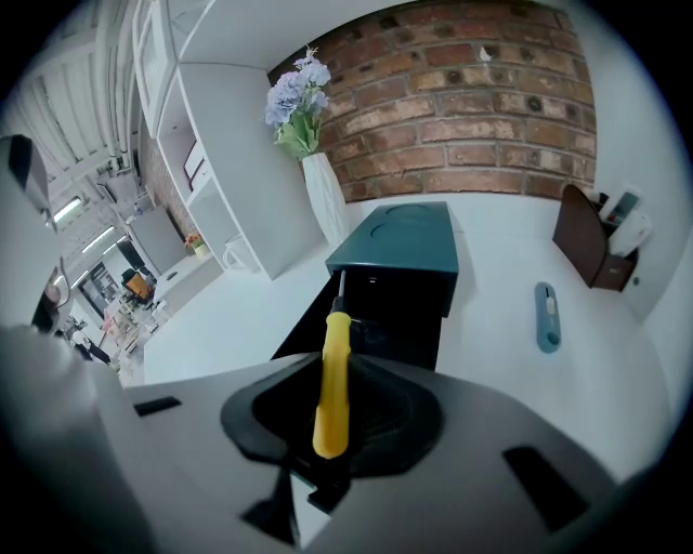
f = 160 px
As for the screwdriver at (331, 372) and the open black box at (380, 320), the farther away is the open black box.
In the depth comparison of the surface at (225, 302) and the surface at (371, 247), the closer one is the surface at (371, 247).
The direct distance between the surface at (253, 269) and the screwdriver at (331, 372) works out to 365 mm.
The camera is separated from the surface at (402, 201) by 331 mm.
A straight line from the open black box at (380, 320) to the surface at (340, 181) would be 420 mm long.
